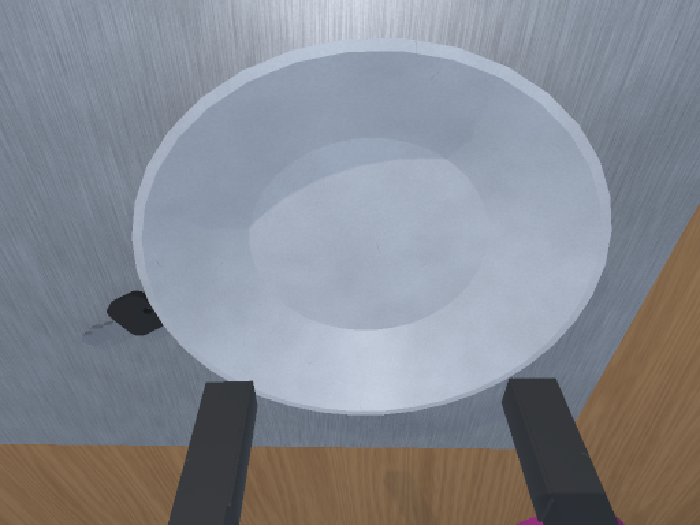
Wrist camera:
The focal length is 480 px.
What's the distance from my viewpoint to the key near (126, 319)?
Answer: about 0.205 meters
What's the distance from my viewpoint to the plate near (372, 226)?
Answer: about 0.175 meters
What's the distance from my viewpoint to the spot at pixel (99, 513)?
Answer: about 0.327 meters
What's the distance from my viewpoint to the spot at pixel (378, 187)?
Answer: about 0.165 meters
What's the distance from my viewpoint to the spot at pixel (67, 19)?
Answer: about 0.135 meters
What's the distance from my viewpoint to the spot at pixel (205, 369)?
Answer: about 0.232 meters
